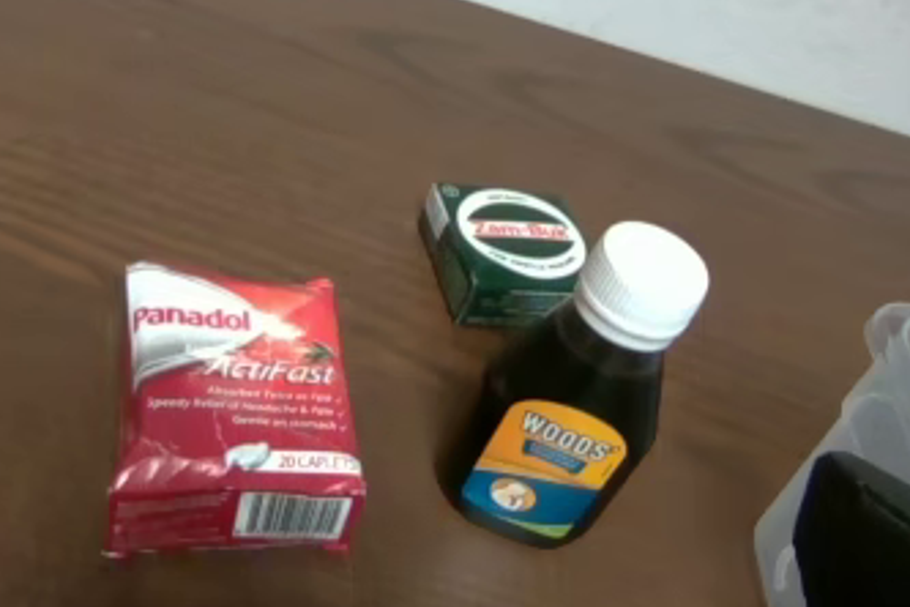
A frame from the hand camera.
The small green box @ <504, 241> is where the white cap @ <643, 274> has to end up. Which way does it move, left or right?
left
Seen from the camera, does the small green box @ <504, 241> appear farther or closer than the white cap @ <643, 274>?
farther
